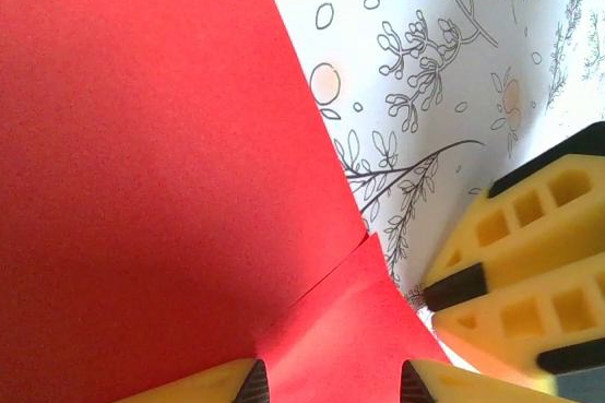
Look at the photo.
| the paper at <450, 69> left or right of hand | right |
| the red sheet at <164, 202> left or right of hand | left |
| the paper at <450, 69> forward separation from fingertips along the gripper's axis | 6.4 centimeters |
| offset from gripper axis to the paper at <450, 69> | 3.5 centimeters right, 5.8 centimeters up |
